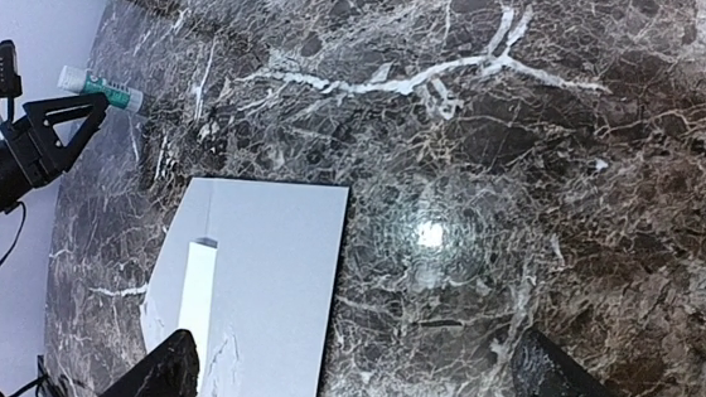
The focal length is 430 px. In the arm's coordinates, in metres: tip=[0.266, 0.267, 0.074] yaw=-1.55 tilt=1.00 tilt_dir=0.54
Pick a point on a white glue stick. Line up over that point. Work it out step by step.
White glue stick: at (76, 80)
Spot straight below the gripper: (469, 331)
Gap right in the image ≈ -0.329 m
Gap up in the image ≈ 0.193 m
Image right, in the arm's axes = (cos(yaw), sin(yaw)) = (cos(-1.55), sin(-1.55)) = (0.021, -1.000)
Image up, in the arm's axes = (-sin(yaw), cos(yaw)) = (1.000, 0.021)
Move = gap right × image right + gap up × image up = -0.329 × (0.021, -1.000) + 0.193 × (1.000, 0.021) = (0.186, 0.333) m
New position = tip + move = (0.266, 0.267) + (0.186, 0.333) = (0.452, 0.600) m
Length of the move = √(0.186² + 0.333²) = 0.381 m
Lined up already (within 0.02 m)? 0.381 ≥ 0.02, so no
